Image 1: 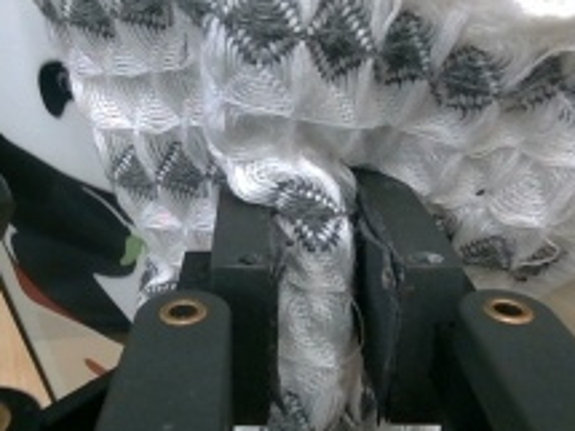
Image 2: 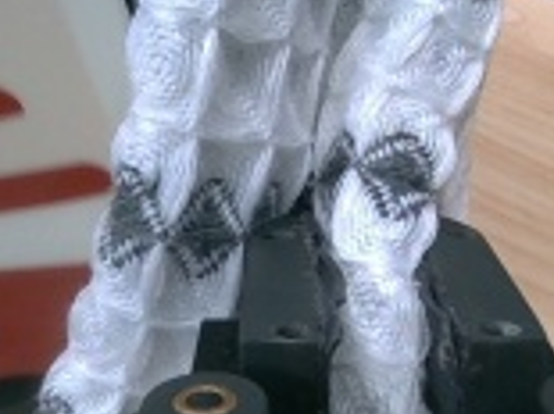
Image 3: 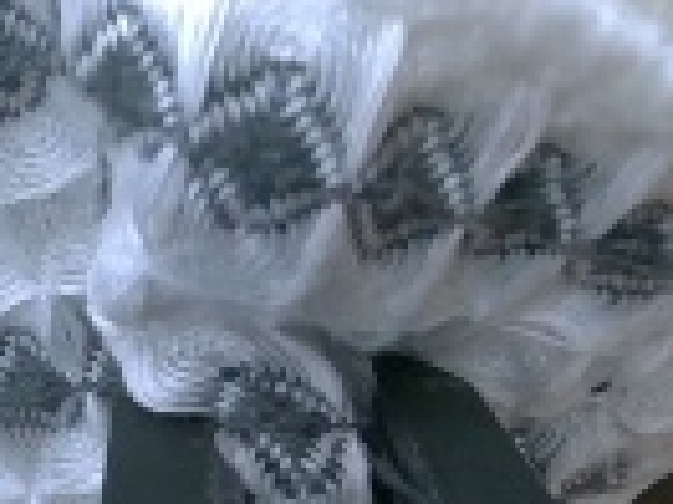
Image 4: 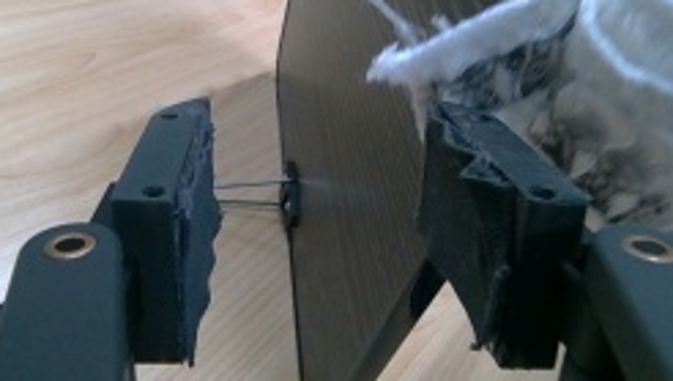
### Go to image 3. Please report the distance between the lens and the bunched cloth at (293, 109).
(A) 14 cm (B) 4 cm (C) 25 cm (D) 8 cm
D

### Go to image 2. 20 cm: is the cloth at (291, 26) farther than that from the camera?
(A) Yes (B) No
B

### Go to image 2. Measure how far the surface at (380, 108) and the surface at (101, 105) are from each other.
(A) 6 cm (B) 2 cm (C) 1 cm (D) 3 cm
D

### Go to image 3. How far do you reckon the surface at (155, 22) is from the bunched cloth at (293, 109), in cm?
1 cm.

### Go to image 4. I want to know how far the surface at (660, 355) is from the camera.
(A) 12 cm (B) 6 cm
B

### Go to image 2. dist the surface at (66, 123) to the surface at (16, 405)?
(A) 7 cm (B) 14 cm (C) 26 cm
A

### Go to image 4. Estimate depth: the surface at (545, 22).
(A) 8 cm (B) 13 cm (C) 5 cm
B

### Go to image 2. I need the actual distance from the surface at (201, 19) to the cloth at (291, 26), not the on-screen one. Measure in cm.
1 cm.

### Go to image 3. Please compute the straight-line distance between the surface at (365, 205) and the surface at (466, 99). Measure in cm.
1 cm.

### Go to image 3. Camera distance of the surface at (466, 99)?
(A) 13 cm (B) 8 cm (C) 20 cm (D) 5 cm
B

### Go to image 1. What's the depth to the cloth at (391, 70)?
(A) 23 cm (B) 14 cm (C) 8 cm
C

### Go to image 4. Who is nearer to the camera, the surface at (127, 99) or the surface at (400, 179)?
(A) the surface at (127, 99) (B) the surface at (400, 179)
B

